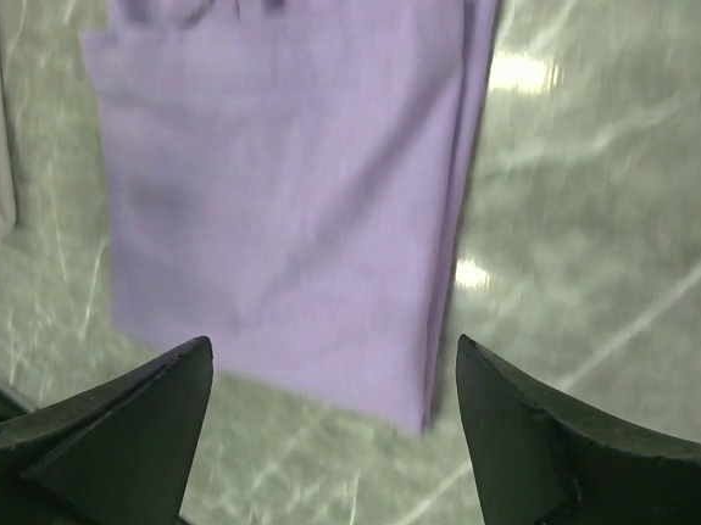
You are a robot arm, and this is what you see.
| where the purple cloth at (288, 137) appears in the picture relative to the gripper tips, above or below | above |
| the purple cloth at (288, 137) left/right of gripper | left |
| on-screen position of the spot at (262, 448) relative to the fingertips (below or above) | below |
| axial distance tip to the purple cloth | 138 millimeters |
